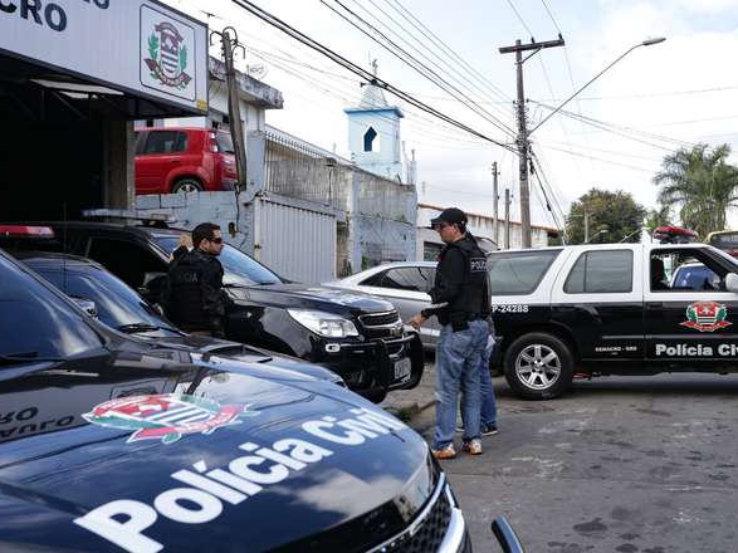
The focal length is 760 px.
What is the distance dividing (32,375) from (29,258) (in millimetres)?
2561

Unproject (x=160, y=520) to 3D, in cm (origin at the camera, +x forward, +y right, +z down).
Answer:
(148, -40, 47)

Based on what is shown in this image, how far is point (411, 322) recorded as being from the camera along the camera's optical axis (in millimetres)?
5776

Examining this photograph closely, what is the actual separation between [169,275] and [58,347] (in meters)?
3.40

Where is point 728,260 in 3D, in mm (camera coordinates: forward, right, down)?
(8123, 3866, -169)

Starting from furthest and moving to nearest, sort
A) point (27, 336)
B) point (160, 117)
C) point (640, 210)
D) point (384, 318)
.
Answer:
point (640, 210) > point (160, 117) > point (384, 318) > point (27, 336)

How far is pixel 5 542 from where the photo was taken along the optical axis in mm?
1383

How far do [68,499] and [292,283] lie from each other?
564 cm

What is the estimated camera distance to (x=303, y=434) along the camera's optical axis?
6.43 feet

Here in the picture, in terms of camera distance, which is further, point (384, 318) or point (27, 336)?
point (384, 318)

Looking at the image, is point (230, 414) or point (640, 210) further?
point (640, 210)

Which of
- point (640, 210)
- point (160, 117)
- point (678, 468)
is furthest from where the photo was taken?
point (640, 210)

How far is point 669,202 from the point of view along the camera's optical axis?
36.2m

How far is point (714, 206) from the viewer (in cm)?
3455

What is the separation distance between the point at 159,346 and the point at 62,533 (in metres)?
1.75

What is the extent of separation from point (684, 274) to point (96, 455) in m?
11.1

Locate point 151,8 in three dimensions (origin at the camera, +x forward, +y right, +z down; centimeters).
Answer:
(965, -274, -338)

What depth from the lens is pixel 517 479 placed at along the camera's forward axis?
5.16m

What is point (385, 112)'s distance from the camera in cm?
3206

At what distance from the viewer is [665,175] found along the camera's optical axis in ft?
119

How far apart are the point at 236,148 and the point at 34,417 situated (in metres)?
11.2

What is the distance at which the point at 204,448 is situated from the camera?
1.77m
